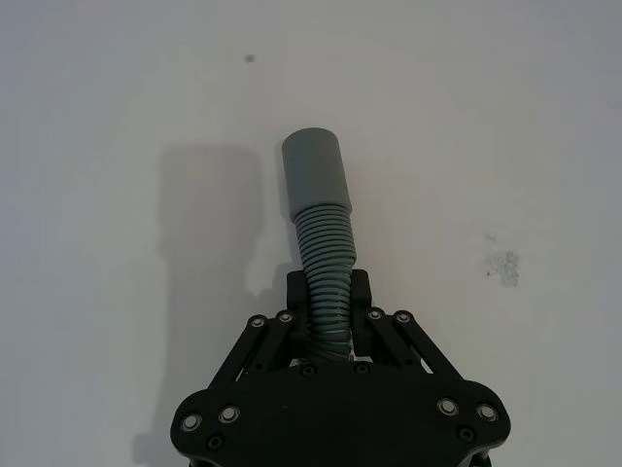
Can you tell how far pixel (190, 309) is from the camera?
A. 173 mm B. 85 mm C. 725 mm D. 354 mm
A
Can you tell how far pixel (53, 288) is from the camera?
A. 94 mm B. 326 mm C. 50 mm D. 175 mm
D
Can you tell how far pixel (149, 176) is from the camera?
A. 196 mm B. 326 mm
A
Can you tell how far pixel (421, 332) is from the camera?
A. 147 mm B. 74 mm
A
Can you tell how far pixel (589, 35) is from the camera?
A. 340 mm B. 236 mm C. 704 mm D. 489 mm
B
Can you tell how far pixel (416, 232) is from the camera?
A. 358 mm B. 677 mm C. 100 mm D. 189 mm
D
